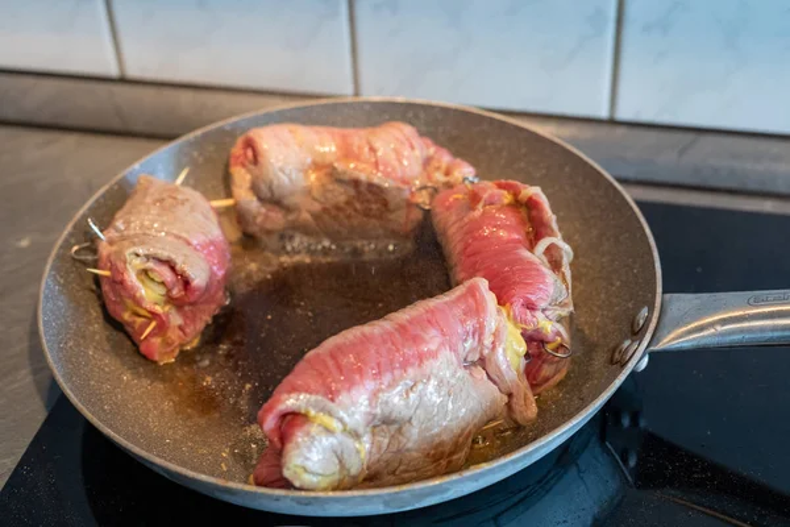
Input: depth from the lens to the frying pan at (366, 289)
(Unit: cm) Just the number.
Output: 58.7
